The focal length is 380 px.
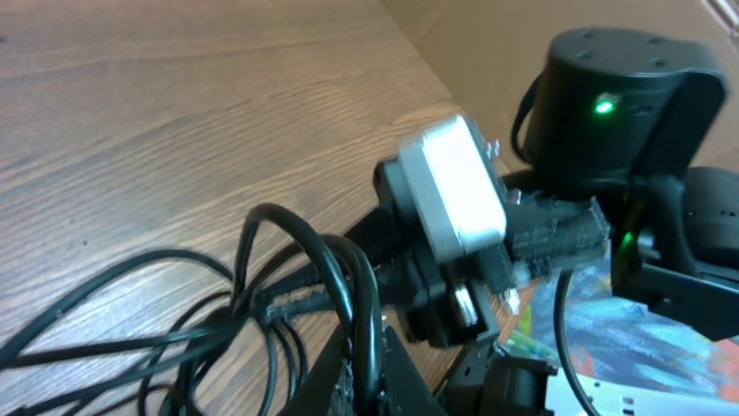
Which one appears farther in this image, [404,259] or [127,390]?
[127,390]

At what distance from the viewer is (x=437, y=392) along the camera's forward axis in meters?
0.502

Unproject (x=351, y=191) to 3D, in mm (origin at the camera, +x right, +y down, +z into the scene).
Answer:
(-30, -27, 581)

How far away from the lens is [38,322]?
320 mm

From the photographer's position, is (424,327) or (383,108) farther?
(383,108)

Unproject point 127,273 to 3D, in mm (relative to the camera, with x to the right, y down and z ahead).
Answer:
(-243, 65, 372)

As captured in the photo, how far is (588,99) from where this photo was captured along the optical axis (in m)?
0.153

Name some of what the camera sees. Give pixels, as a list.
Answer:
- cables [345,288]

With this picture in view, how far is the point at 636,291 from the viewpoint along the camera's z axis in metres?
0.190

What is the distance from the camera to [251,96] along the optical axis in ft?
1.830

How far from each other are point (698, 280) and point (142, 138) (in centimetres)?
51.4

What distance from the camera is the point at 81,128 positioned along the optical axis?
40.9cm

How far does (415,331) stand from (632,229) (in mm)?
123

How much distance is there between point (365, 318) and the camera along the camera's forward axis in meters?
0.080

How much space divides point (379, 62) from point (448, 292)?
0.696 m

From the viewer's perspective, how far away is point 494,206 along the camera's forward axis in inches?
4.62

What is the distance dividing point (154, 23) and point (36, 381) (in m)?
0.458
